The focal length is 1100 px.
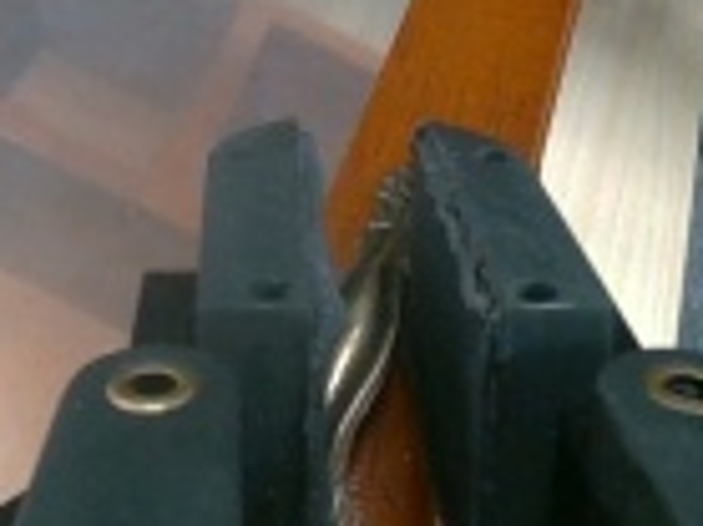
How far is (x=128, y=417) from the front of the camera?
2.71 inches

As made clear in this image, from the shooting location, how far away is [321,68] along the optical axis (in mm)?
180

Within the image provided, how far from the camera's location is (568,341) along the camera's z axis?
0.08 m

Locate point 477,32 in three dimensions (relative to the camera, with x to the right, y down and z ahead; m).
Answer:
(0.019, -0.036, 0.170)

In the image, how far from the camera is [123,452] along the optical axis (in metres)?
0.07

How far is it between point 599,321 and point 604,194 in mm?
282

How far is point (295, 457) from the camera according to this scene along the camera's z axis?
8.3cm

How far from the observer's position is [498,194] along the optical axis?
0.10m

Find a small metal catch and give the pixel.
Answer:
(356, 311)

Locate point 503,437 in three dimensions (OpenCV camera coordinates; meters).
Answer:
(0.011, 0.012, 0.081)

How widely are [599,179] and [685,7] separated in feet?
0.35

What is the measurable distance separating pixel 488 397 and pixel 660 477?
0.02 m

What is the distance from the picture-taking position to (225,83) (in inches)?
7.12

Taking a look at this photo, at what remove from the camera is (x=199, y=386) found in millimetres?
72
